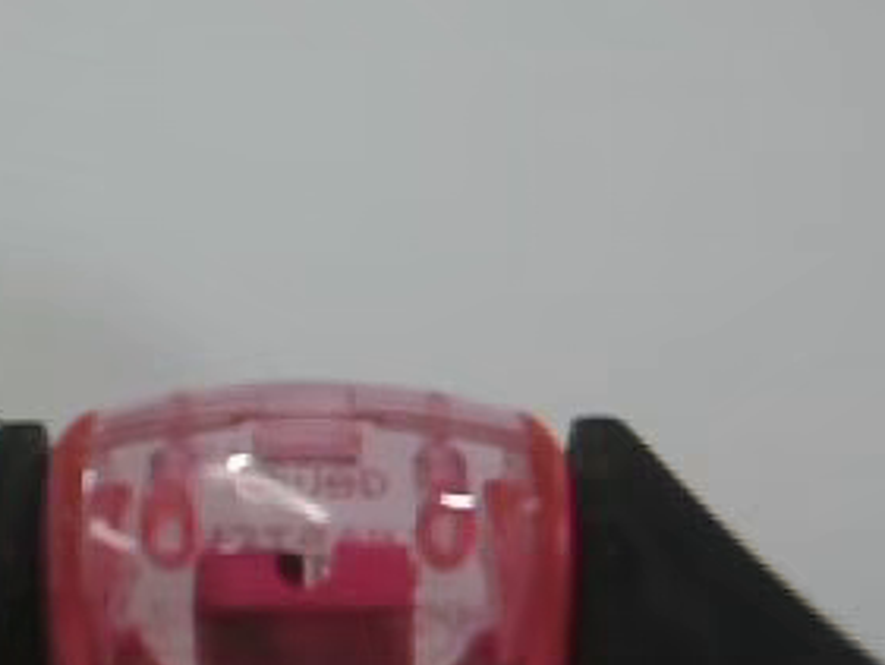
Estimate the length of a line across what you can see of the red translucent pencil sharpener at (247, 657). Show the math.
Physical size ≈ 3.5 cm
Edge pixels: (48, 657), (565, 657)
Apparent size = 565 − 48 = 517 px
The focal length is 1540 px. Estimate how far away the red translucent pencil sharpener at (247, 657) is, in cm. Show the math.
Depth = focal length × physical size / apparent size = 1540 × 3.5 / 517 = 10.4 cm
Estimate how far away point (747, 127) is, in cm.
47.0
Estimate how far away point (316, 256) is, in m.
0.428
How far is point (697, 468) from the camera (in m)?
0.357
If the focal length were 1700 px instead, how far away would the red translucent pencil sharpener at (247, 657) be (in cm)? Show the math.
Depth = focal length × physical size / apparent size = 1700 × 3.5 / 517 = 11.5 cm
